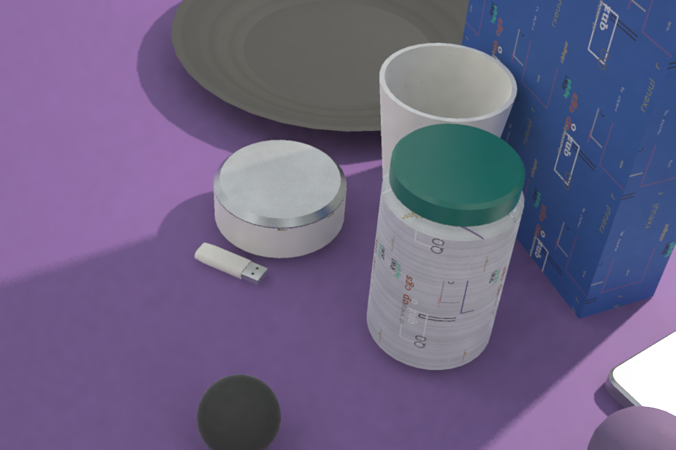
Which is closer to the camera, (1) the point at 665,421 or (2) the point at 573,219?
(1) the point at 665,421

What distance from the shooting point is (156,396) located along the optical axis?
0.51 m

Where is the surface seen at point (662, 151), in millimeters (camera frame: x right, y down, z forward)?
(169, -38, 485)

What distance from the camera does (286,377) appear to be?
0.52 m

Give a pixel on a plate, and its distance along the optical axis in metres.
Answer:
(306, 53), 0.757 metres

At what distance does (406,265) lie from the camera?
1.570 ft

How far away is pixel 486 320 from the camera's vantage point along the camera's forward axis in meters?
0.51

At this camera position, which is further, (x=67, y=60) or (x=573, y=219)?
(x=67, y=60)

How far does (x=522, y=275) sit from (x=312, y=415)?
17.3cm

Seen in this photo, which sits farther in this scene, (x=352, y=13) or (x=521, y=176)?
(x=352, y=13)

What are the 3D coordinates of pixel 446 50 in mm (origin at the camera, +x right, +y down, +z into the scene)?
(68, -110, 587)

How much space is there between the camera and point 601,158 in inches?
19.98

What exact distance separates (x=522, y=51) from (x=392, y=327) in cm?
18.4

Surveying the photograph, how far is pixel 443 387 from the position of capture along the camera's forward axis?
20.60 inches

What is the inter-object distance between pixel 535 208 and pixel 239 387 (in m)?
0.23

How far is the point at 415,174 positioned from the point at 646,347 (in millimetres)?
188

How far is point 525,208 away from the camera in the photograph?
1.953 ft

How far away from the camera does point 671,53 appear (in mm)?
438

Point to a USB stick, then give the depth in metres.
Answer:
(231, 263), 0.574 metres
